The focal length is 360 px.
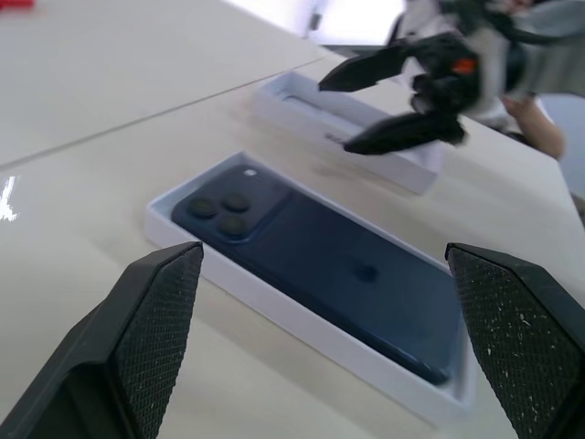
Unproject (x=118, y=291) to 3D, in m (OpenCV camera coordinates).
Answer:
(-0.033, 0.013, 0.069)

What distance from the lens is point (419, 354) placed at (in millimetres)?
158

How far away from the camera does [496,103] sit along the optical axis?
247 millimetres

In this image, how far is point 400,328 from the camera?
16.6cm

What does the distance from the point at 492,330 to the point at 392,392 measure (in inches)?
3.86

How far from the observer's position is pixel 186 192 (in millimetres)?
199

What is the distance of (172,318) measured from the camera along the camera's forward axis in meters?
0.08

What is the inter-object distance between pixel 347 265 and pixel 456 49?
170mm

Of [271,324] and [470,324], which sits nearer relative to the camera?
[470,324]

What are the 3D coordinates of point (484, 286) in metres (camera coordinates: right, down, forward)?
(0.045, 0.015, 0.084)

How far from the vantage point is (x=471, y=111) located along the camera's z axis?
0.816ft

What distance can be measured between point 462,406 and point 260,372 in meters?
0.09

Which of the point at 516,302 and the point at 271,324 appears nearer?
the point at 516,302

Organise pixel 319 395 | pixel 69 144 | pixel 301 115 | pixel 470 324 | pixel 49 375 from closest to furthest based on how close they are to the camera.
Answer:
pixel 49 375 → pixel 470 324 → pixel 319 395 → pixel 69 144 → pixel 301 115

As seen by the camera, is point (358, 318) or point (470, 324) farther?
point (358, 318)

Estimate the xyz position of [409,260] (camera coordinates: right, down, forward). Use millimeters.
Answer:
(68, 23, 210)

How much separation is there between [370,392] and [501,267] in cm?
11.0

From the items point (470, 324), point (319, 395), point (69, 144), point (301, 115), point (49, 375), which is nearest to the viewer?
point (49, 375)

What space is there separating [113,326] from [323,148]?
290 millimetres

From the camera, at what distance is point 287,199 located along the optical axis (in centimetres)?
22.0

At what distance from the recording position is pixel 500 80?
0.783 ft

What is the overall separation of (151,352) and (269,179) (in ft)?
0.56

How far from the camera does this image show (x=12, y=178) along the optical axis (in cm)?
19.3
